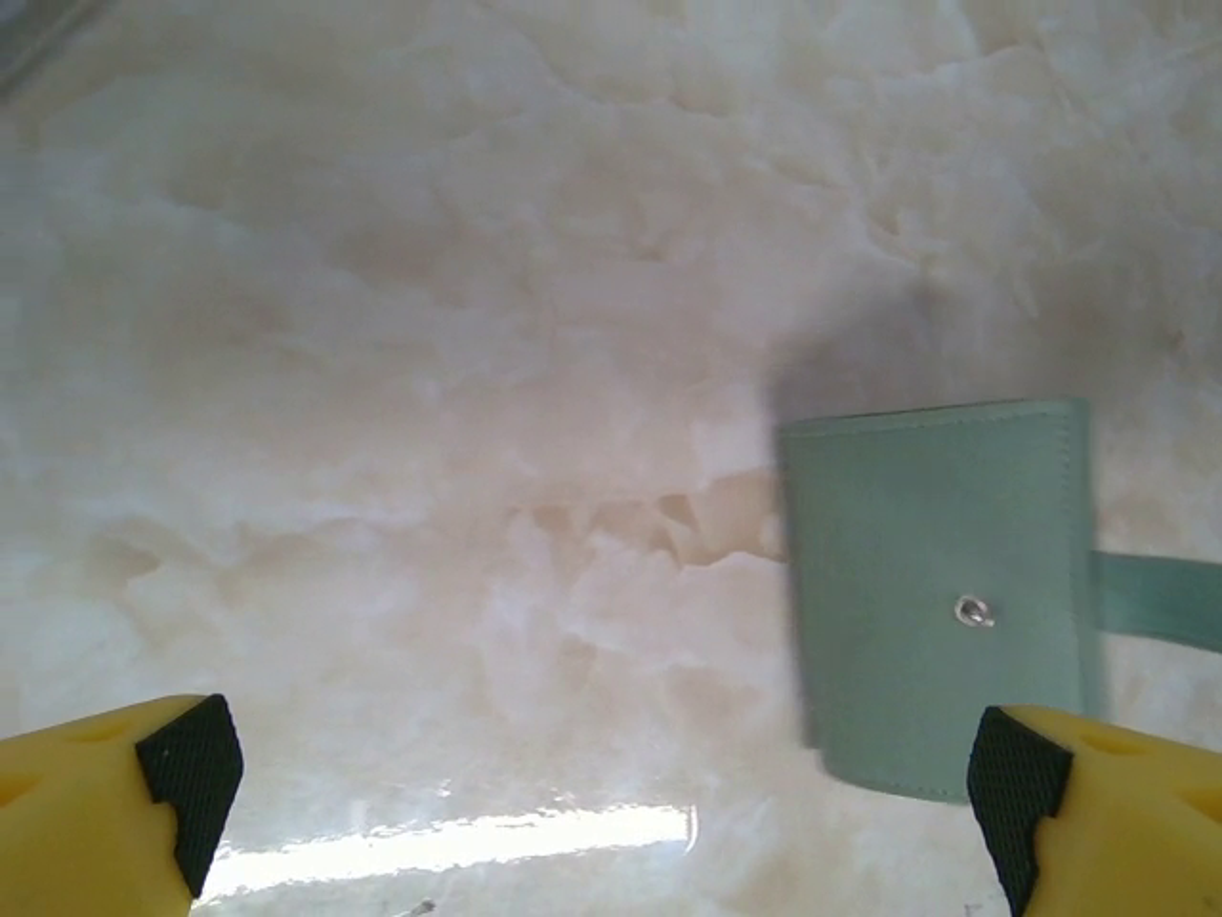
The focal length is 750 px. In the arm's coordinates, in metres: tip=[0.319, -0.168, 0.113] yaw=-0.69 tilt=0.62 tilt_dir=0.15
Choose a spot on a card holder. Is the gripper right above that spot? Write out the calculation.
Card holder: at (919, 554)
Spot straight below the gripper: (429, 602)
Offset right in the image ≈ 0.120 m
Offset up in the image ≈ 0.011 m
Image right, in the arm's axes = (cos(yaw), sin(yaw)) = (cos(-0.69), sin(-0.69)) = (0.771, -0.637)
Image up, in the arm's axes = (-sin(yaw), cos(yaw)) = (0.637, 0.771)
Move = offset right × image right + offset up × image up = 0.120 × (0.771, -0.637) + 0.011 × (0.637, 0.771) = (0.100, -0.068) m
New position = tip + move = (0.319, -0.168) + (0.100, -0.068) = (0.419, -0.236) m
Distance to move = √(0.100² + (-0.068)²) = 0.121 m
Lined up (within 0.02 m)? 0.121 ≥ 0.02, so no
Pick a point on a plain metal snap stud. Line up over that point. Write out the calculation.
Plain metal snap stud: at (974, 610)
Spot straight below the gripper: (429, 602)
Offset right in the image ≈ 0.127 m
Offset up in the image ≈ -0.003 m
Image right, in the arm's axes = (cos(yaw), sin(yaw)) = (cos(-0.69), sin(-0.69)) = (0.771, -0.637)
Image up, in the arm's axes = (-sin(yaw), cos(yaw)) = (0.637, 0.771)
Move = offset right × image right + offset up × image up = 0.127 × (0.771, -0.637) + (-0.003) × (0.637, 0.771) = (0.096, -0.083) m
New position = tip + move = (0.319, -0.168) + (0.096, -0.083) = (0.415, -0.251) m
Distance to move = √(0.096² + (-0.083)²) = 0.127 m
Lined up before the move (within 0.02 m)? 0.127 ≥ 0.02, so no
